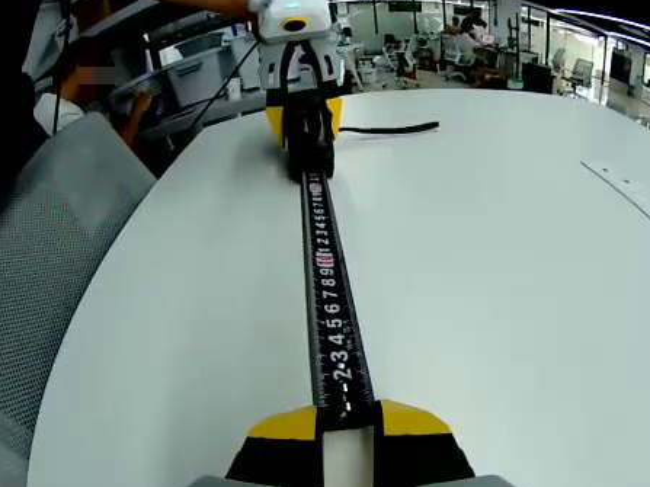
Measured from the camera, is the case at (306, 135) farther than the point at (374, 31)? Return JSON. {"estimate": false}
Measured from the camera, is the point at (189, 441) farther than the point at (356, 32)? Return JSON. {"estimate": false}
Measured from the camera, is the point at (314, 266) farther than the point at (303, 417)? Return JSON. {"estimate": true}
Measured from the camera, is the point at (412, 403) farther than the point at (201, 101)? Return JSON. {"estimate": false}
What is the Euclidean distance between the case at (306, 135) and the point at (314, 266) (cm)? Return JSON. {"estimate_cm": 14.9}
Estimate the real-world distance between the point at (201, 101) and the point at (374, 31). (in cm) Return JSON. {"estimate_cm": 508.5}
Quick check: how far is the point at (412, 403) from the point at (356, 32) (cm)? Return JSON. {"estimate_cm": 623.0}
